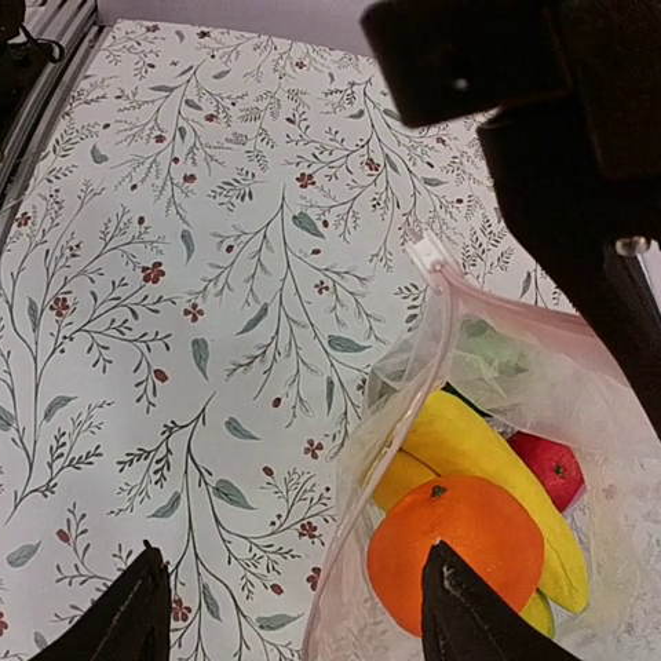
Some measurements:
Does hugging the right side of the frame give more or less clearance from the red apple near (551, 460) than hugging the left side? Return JSON.
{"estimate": "less"}

With the picture turned half a revolution, where would the gripper lie relative to the red apple near (551, 460), right or left? Return JSON.
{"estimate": "right"}

